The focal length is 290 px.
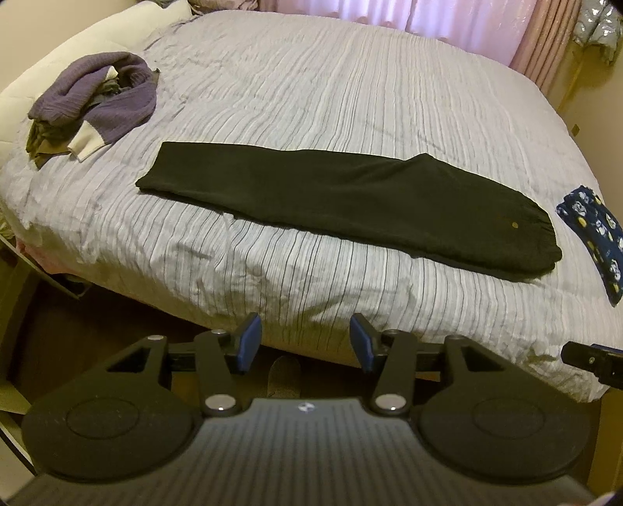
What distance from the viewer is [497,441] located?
0.042m

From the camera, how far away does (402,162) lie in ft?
1.814

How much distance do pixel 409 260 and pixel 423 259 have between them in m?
0.026

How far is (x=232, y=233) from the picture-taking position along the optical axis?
467 millimetres

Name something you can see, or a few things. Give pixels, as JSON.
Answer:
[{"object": "white pillow", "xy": [50, 62]}]

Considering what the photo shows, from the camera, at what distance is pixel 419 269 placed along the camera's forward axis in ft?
1.448

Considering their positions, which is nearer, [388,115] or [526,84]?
[388,115]

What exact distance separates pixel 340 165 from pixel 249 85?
17.11 inches

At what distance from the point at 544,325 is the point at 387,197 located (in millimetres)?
398

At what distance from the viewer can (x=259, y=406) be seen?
0.204 feet

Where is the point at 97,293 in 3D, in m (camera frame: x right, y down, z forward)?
(-0.861, 0.161, 0.989)

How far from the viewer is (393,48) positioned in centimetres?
95.7

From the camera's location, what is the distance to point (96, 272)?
0.525m

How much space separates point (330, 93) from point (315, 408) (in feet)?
2.709

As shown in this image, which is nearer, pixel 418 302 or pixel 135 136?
pixel 418 302

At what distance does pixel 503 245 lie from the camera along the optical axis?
1.523ft

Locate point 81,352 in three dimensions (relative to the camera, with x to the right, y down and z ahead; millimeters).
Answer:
(-881, 388, 866)
